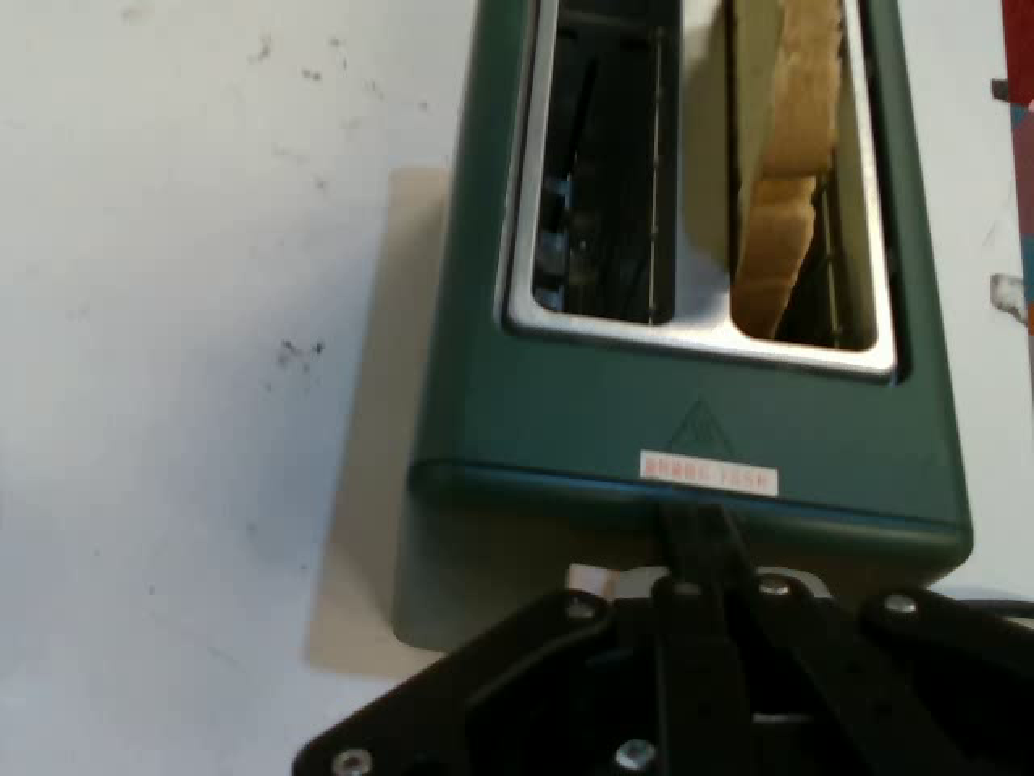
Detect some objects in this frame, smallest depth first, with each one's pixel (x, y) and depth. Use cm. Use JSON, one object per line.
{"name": "bread slice", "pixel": [787, 65], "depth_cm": 20.8}
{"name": "green toaster", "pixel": [592, 371], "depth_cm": 21.5}

